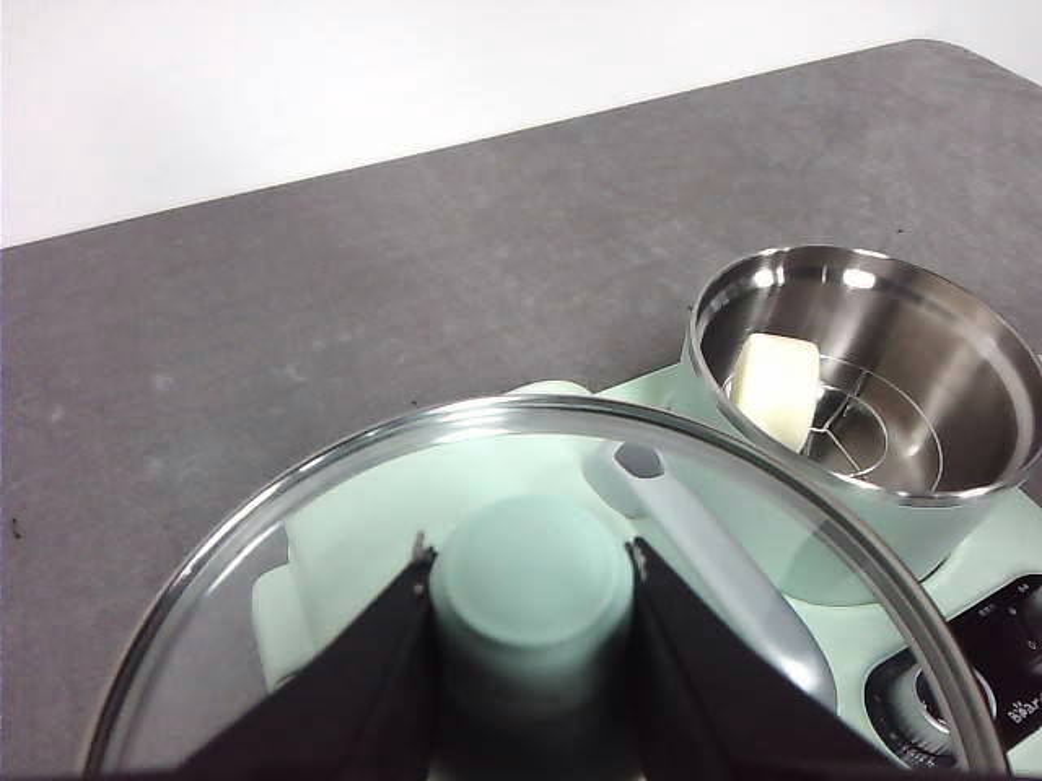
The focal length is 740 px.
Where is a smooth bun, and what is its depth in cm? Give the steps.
Position in the image: (772, 391)
Opposite edges: (734, 370), (816, 402)
Size in pixels = √((816 − 734)² + (402 − 370)²) = 88 px
Physical size ≈ 4.0 cm
Distance = focal length × physical size ÷ size in pixels = 740 × 4.0 ÷ 88 = 33.6 cm
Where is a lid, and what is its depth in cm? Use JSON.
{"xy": [324, 537], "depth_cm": 17.1}
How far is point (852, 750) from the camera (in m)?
0.068
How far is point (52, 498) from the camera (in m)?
0.427
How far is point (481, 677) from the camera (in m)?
0.100
